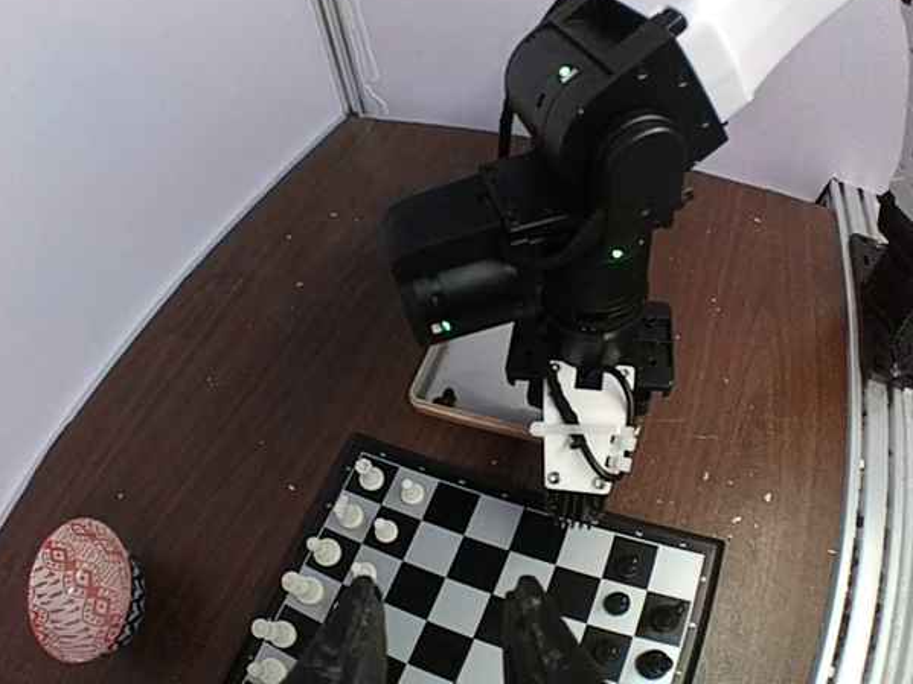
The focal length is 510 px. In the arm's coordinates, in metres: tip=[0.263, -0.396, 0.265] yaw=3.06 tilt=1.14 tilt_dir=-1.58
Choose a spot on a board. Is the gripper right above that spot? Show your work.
Board: at (477, 535)
Spot straight below the gripper: (501, 665)
Offset right in the picture ≈ -0.012 m
Offset up in the picture ≈ 0.088 m
Picture right, in the arm's axes = (cos(yaw), sin(yaw)) = (cos(3.06), sin(3.06)) = (-0.997, 0.082)
Picture up, in the arm's axes = (-sin(yaw), cos(yaw)) = (-0.082, -0.997)
Move = offset right · picture right + offset up · picture up = -0.012 · (-0.997, 0.082) + 0.088 · (-0.082, -0.997) = (0.005, -0.089) m
New position = tip + move = (0.263, -0.396) + (0.005, -0.089) = (0.268, -0.485) m
Length of the move = √(0.005² + (-0.089)²) = 0.089 m
Lined up (within 0.02 m)? 0.089 ≥ 0.02, so no
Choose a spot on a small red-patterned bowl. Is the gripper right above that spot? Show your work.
Small red-patterned bowl: at (87, 596)
Spot straight below the gripper: (501, 665)
Offset right in the picture ≈ -0.337 m
Offset up in the picture ≈ 0.019 m
Picture right, in the arm's axes = (cos(yaw), sin(yaw)) = (cos(3.06), sin(3.06)) = (-0.997, 0.082)
Picture up, in the arm's axes = (-sin(yaw), cos(yaw)) = (-0.082, -0.997)
Move = offset right · picture right + offset up · picture up = -0.337 · (-0.997, 0.082) + 0.019 · (-0.082, -0.997) = (0.334, -0.047) m
New position = tip + move = (0.263, -0.396) + (0.334, -0.047) = (0.597, -0.443) m
Length of the move = √(0.334² + (-0.047)²) = 0.337 m
Lined up (within 0.02 m)? 0.337 ≥ 0.02, so no
